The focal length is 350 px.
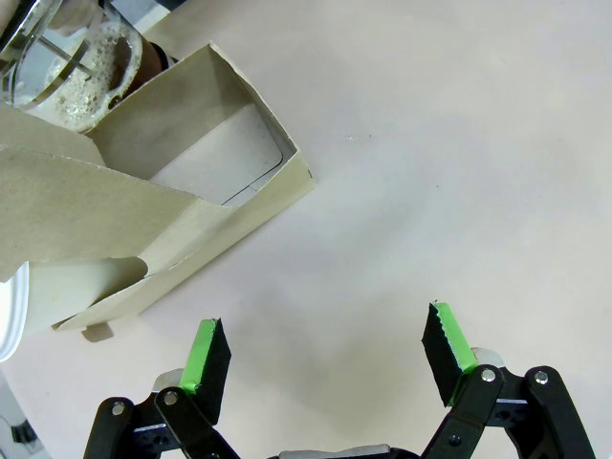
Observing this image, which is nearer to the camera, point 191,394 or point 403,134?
point 191,394

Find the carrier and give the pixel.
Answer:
(135,205)

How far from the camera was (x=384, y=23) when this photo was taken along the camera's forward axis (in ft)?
0.794

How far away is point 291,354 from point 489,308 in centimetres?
14.5

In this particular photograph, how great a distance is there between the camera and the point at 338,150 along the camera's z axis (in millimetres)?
241

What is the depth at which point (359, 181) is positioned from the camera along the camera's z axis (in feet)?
0.780

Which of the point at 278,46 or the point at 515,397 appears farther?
the point at 278,46

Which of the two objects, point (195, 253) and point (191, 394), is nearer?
point (191, 394)

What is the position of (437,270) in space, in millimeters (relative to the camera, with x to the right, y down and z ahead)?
(91, 24, 226)

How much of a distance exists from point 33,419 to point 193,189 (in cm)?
34.3

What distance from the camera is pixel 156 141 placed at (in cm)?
22.2

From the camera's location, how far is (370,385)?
22.8cm

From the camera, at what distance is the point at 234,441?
23.9 cm

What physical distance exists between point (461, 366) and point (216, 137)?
22.9cm

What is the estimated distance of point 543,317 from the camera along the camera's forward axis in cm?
21.2

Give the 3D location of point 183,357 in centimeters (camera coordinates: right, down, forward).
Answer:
(-9.6, 9.6, 24.8)

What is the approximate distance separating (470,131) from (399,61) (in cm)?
7.7

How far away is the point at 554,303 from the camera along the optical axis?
21.1cm
